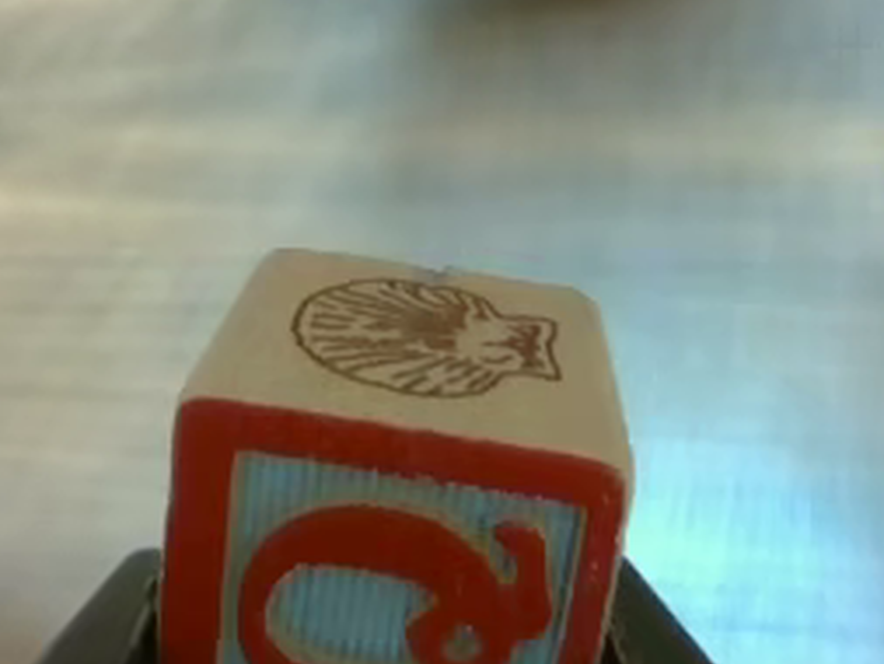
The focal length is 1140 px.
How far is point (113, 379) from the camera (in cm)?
17.6
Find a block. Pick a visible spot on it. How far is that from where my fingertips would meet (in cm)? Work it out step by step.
Where the fingertips would meet: at (365, 617), depth ≈ 9.5 cm
Block: at (403, 463), depth ≈ 7.2 cm
Forward = object depth - fingertip depth = 7.2 - 9.5 = -2.3 cm
Right of the fingertips ≈ 0.2 cm
Down from the fingertips ≈ -1.8 cm
Total distance = sqrt(forward^2 + right^2 + down^2) = sqrt((-2.3)^2 + 0.2^2 + (-1.8)^2) = 2.9 cm
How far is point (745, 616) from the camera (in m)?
0.165
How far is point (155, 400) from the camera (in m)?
0.176
